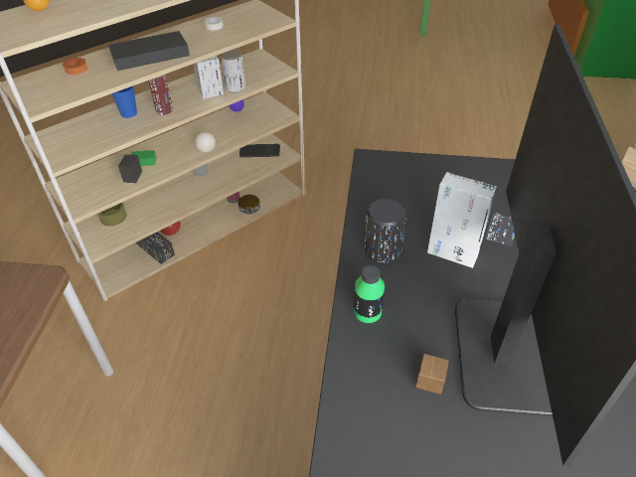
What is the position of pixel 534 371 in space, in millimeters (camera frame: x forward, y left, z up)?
(932, -352, -216)

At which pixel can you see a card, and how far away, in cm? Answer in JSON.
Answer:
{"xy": [501, 230], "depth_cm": 117.7}

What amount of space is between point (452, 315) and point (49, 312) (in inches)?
37.26

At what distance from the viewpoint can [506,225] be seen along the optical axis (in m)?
1.187

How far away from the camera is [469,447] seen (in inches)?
33.58

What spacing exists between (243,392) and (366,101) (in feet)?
5.447

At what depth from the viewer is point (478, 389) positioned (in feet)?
2.987

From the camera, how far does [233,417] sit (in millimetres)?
1651

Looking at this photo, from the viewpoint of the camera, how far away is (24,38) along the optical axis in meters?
1.375

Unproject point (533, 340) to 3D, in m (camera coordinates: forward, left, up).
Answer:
(0.974, -0.366, -0.174)

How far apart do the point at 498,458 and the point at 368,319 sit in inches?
11.95

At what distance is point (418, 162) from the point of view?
52.76 inches

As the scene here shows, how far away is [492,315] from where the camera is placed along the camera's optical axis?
39.85 inches

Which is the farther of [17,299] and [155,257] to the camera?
[155,257]

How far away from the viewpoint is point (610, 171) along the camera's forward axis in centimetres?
60.2

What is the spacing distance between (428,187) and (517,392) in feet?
1.704

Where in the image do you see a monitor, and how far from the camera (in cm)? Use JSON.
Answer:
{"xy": [559, 270], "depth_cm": 73.6}

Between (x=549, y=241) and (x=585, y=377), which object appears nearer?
(x=585, y=377)

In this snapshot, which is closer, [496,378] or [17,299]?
[496,378]
